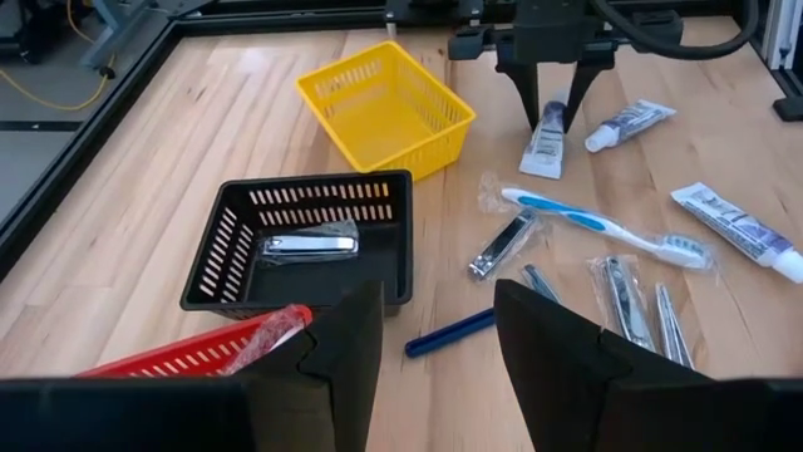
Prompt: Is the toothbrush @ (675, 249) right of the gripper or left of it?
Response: right

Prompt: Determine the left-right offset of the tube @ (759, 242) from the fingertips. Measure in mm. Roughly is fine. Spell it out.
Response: right by two hundred forty-four millimetres

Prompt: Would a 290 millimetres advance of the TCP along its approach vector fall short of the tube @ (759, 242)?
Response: nope

